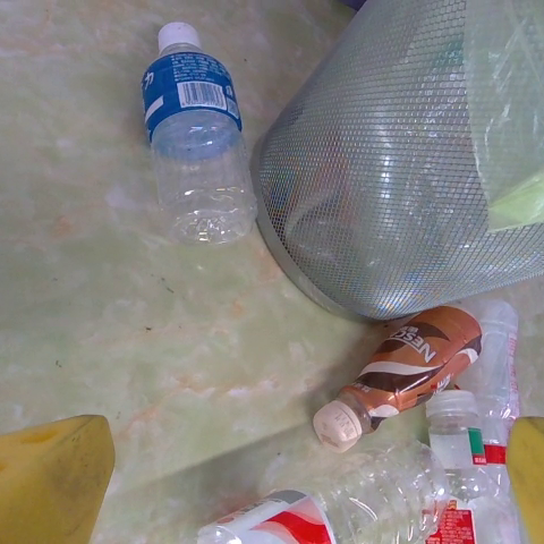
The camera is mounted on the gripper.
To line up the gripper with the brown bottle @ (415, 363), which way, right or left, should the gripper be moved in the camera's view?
right

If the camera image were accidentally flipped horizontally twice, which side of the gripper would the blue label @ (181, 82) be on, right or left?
left

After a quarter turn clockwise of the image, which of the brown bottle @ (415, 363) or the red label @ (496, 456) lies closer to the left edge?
the red label

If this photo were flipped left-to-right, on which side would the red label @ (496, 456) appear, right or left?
left

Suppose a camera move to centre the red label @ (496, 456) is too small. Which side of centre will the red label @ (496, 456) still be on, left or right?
right

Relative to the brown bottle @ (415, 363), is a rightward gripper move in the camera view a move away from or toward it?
toward

